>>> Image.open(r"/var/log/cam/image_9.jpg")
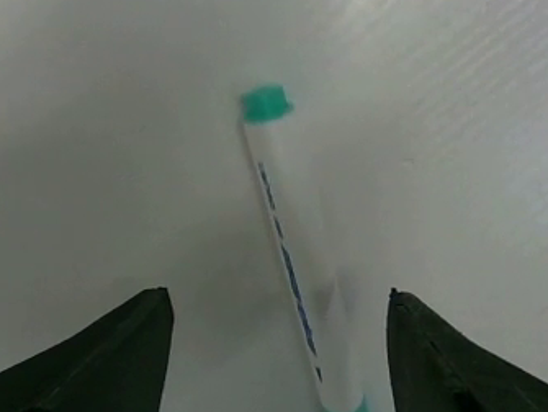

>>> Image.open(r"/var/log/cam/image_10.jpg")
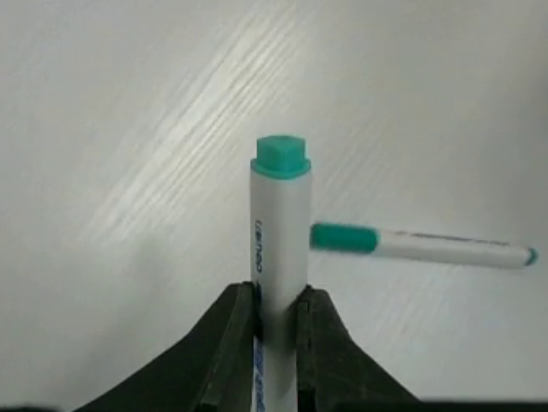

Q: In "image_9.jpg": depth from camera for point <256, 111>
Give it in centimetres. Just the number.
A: 15.6
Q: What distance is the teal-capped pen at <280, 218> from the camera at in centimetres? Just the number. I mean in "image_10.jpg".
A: 13.5
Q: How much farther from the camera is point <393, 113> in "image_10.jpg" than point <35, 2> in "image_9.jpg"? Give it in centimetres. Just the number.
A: 16.4
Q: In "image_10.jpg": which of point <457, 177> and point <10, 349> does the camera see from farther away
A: point <457, 177>
